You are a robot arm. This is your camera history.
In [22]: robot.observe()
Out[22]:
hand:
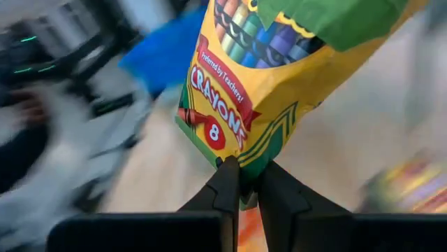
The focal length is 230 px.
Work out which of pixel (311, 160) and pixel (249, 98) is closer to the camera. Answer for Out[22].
pixel (249, 98)
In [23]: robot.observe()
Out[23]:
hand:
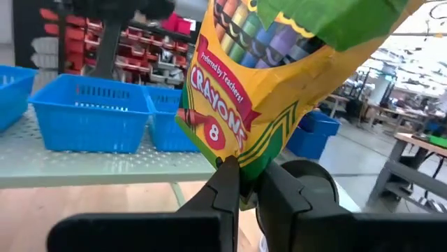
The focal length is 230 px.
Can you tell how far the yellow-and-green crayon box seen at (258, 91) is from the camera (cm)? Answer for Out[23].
8.1
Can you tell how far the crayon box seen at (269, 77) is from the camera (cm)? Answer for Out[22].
8.0
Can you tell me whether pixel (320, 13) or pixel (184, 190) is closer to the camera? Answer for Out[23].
pixel (320, 13)
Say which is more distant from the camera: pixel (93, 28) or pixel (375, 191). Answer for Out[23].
pixel (375, 191)
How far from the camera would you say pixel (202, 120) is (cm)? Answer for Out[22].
12.0
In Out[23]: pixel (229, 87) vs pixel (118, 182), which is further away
pixel (118, 182)
